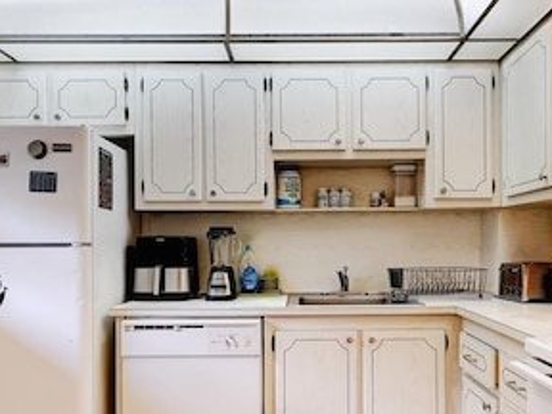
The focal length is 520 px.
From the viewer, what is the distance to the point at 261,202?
112 inches

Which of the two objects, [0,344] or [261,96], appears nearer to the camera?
[0,344]

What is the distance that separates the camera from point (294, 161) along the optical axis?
3042 millimetres

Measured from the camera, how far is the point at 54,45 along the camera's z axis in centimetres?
270

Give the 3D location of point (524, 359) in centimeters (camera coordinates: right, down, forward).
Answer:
(82, 51, 162)

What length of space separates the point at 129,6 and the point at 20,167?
0.88 meters

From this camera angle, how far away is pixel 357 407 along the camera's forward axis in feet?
7.81

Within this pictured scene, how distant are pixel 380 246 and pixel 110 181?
1537 mm

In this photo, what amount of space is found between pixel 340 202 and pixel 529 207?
1061 millimetres

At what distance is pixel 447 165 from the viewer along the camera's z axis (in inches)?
109

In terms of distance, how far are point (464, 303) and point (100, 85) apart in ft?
7.18

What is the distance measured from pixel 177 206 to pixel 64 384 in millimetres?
1047

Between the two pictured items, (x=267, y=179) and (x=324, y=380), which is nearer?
(x=324, y=380)

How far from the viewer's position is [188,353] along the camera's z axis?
95.5 inches

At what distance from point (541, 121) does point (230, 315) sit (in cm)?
165

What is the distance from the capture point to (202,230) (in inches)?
124

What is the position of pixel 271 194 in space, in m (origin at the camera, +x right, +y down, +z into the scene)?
(-0.01, -0.06, 2.85)

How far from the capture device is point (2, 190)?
7.72 ft

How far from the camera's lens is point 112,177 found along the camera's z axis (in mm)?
2639

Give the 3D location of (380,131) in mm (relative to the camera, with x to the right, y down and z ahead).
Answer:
(575, -397, 2829)
